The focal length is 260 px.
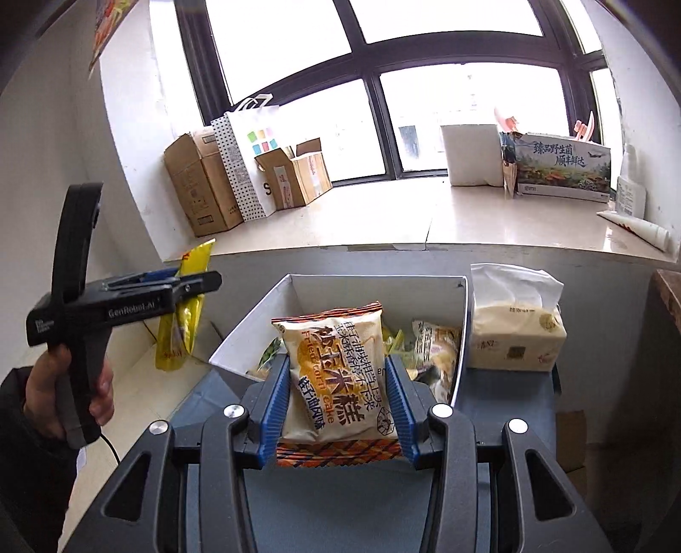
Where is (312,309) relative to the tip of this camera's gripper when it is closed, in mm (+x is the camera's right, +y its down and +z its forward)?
(-43, -10, 336)

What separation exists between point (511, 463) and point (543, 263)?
1.299ft

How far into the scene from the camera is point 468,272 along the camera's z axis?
38.7cm

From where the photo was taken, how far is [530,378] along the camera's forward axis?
0.905ft

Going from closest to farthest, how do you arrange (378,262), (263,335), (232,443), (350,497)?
(232,443) → (350,497) → (263,335) → (378,262)

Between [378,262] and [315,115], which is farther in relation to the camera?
[315,115]

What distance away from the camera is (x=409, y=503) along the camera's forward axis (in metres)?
0.205

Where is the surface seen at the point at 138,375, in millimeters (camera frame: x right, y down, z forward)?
(-907, 372, 912)

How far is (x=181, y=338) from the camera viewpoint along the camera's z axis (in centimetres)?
18.6

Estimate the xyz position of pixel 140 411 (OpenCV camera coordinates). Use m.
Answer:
(-0.743, 0.445, 0.720)

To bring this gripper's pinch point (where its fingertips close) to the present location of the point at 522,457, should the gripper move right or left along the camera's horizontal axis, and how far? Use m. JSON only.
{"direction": "right", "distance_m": 0.050}

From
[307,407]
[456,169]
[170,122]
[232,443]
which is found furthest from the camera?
[170,122]

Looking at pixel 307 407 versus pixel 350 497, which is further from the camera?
pixel 350 497

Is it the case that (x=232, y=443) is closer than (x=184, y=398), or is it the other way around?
(x=232, y=443)

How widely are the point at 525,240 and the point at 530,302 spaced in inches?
4.77

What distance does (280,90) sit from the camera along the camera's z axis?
80.0cm

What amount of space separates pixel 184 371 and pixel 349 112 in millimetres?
1179

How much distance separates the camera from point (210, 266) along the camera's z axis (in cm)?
69.3

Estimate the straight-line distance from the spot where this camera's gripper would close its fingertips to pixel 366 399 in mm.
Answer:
28

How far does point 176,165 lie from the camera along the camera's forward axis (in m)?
0.750

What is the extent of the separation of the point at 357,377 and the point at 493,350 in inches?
10.53

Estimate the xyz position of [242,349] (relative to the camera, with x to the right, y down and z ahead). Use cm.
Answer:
(-13.3, 7.8, 35.4)

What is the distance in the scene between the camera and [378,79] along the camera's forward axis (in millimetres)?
665

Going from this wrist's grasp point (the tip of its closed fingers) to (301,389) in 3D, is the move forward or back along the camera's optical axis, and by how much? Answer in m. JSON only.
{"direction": "back", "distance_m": 0.022}

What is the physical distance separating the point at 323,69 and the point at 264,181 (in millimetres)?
494

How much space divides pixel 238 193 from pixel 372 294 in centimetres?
67.8

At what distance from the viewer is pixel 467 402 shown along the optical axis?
11.29 inches
